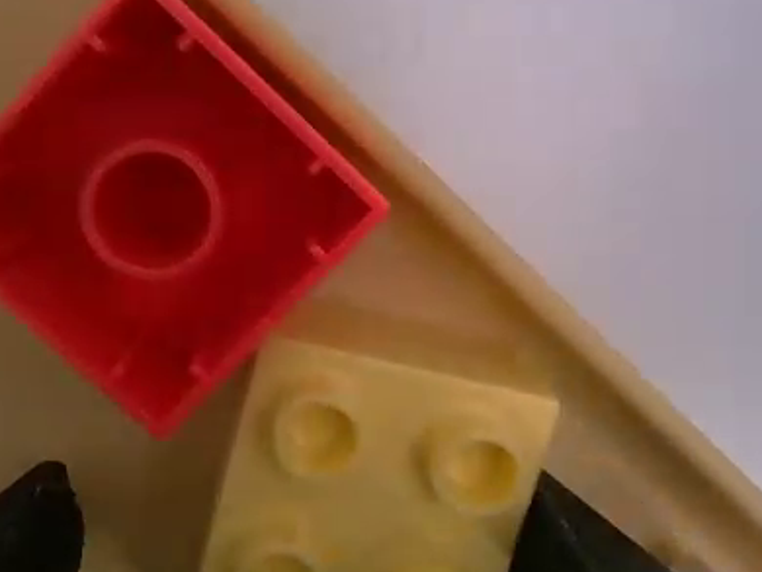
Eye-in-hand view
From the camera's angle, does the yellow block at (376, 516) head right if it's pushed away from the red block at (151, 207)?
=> yes
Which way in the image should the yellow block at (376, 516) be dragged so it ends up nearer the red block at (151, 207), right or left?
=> left
